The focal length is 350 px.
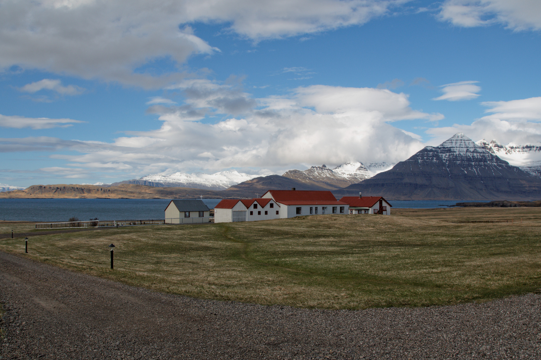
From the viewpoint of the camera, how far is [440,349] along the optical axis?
9.46m

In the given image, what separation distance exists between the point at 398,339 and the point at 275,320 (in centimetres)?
409

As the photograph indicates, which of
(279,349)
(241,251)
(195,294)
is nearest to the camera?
(279,349)

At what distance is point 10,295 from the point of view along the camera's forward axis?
15790mm

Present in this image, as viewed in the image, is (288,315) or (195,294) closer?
(288,315)

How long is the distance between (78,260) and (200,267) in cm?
1076

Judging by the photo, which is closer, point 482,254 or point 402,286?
point 402,286

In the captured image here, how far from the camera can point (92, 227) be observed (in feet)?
221

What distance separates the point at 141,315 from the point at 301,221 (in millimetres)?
59272

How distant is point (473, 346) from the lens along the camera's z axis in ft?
31.6

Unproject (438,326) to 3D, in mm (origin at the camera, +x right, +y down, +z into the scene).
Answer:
(5440, 4767, 11126)

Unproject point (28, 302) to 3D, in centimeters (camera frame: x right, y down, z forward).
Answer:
(-1006, 512, 1473)

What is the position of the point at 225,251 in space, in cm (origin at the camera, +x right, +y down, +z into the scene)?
(-433, 700, 3383)

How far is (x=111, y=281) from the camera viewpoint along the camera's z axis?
1868 centimetres

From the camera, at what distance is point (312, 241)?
137 ft

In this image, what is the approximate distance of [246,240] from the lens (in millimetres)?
43644

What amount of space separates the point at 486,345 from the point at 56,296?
54.3ft

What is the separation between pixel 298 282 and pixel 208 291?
4847mm

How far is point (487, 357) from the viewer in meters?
8.90

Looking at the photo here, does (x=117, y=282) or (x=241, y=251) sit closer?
(x=117, y=282)

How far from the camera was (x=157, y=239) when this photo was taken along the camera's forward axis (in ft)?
141

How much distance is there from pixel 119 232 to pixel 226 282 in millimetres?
39872

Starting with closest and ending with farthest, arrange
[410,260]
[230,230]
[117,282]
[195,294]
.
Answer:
[195,294]
[117,282]
[410,260]
[230,230]
